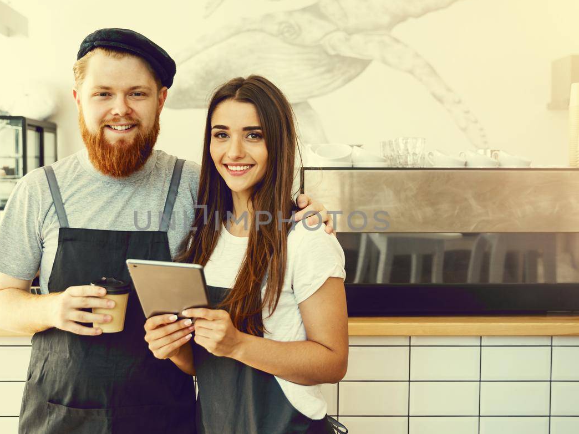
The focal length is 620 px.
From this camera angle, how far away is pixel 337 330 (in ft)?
4.28

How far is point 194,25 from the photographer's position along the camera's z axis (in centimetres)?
378

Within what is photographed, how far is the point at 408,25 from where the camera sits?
382 cm

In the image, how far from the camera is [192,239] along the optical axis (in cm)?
150

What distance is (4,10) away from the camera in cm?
329

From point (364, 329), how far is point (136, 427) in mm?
851

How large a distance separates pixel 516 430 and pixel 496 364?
23 cm

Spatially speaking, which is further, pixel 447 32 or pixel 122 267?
pixel 447 32

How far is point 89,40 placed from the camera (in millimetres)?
1431

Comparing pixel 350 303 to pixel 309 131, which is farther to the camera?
pixel 309 131

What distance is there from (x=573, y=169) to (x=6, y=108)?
3142 mm

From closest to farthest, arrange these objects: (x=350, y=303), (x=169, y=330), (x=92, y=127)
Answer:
(x=169, y=330) → (x=92, y=127) → (x=350, y=303)

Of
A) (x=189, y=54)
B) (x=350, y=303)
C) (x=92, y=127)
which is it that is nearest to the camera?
(x=92, y=127)

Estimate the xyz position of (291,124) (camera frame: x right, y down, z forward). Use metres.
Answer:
(0.00, -0.21, 1.37)

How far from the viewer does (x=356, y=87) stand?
3.84m

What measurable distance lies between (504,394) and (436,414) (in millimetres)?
237

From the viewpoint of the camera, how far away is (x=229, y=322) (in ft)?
3.96

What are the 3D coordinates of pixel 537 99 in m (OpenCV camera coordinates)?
(1.51, -0.72, 3.87)

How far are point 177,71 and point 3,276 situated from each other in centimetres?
260

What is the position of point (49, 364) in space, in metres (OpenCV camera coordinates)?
(-0.57, 0.35, 1.45)

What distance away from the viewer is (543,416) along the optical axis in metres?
2.12

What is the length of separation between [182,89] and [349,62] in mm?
1040
